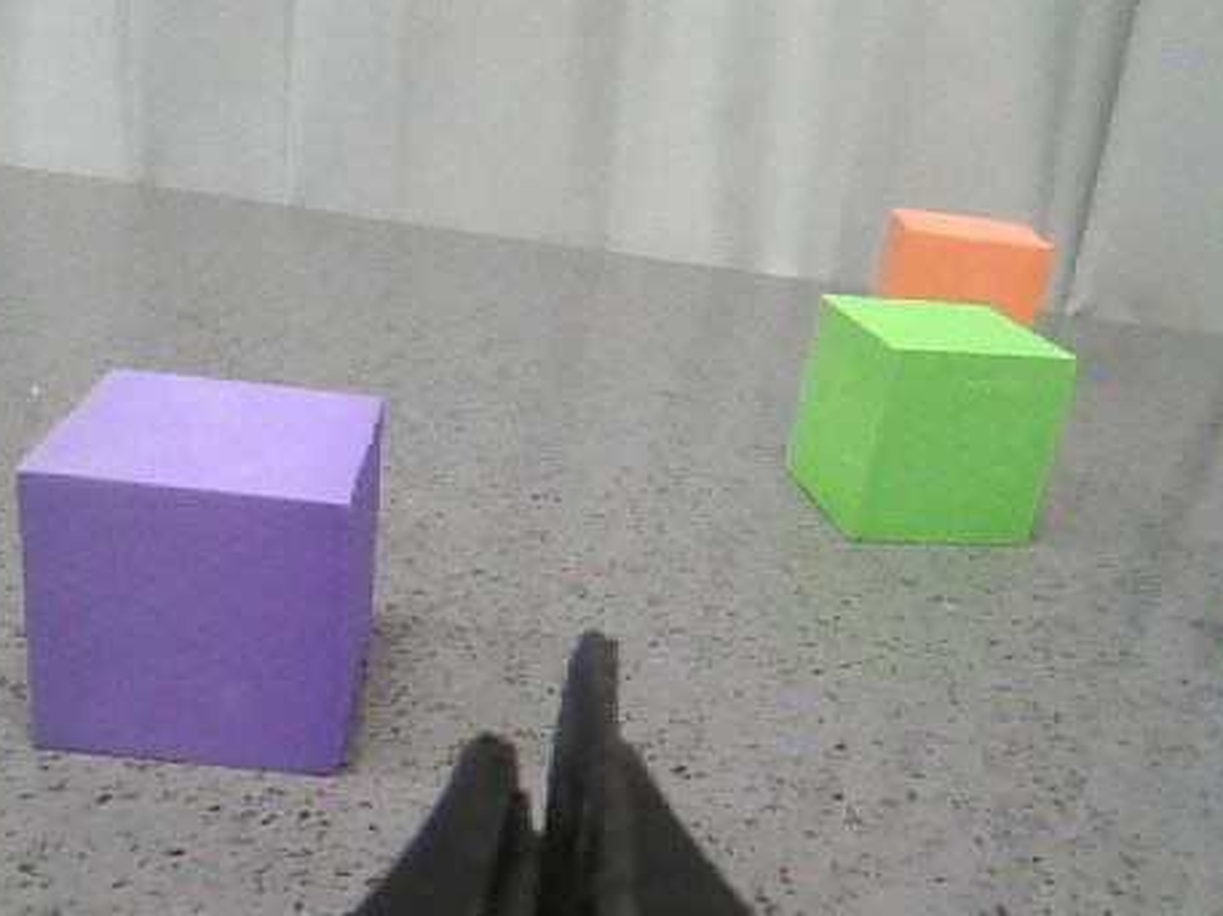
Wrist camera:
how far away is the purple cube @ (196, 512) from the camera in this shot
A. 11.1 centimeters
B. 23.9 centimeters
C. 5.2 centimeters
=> B. 23.9 centimeters
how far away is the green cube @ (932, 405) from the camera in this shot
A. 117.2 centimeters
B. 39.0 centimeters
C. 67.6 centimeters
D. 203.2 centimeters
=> B. 39.0 centimeters
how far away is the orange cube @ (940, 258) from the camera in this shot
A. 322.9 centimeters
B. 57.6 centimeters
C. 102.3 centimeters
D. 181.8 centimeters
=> B. 57.6 centimeters
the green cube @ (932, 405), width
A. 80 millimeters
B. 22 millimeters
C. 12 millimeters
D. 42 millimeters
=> A. 80 millimeters
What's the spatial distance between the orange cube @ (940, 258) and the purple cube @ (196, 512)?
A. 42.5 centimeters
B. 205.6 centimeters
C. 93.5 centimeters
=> A. 42.5 centimeters
